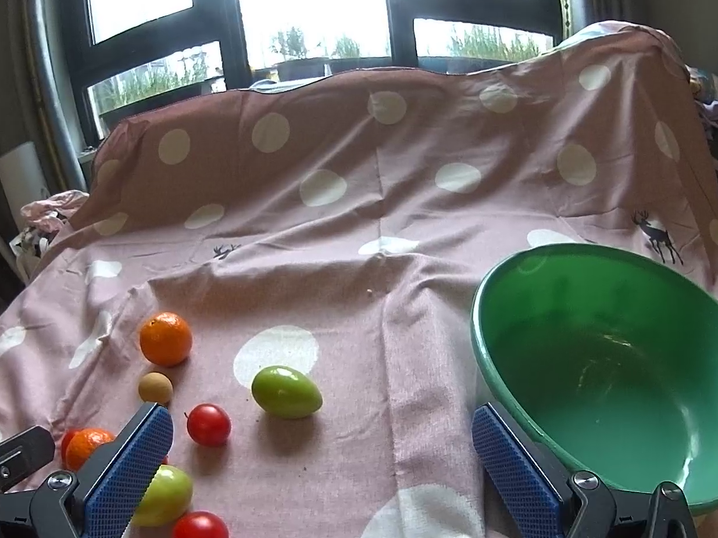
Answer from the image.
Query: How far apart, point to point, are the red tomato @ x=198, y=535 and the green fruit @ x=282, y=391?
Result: 0.102 meters.
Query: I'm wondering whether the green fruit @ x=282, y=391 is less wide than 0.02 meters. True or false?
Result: False.
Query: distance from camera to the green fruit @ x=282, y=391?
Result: 0.216 meters.
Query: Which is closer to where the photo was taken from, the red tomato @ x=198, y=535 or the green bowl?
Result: The red tomato.
